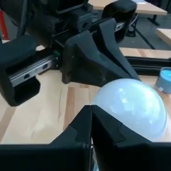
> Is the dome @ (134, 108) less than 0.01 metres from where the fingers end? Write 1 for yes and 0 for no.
0
